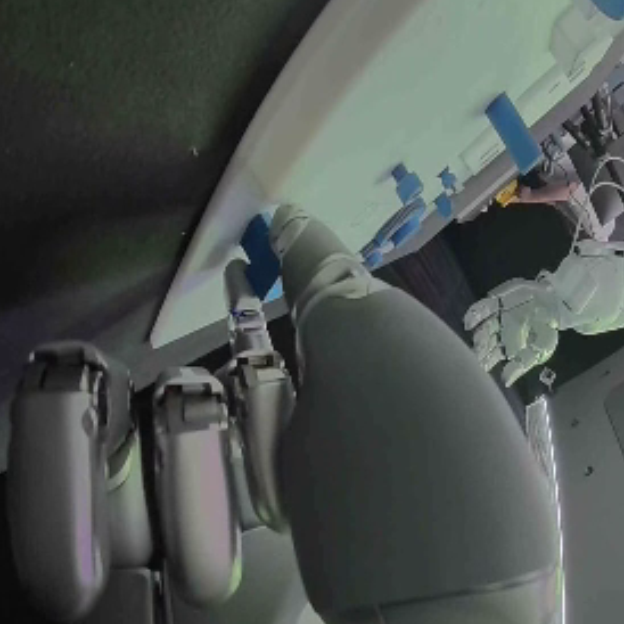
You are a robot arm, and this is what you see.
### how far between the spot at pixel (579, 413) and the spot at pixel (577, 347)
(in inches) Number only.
22.4

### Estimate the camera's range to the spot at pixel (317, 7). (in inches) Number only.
2.7

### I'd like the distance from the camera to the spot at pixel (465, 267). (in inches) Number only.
99.8

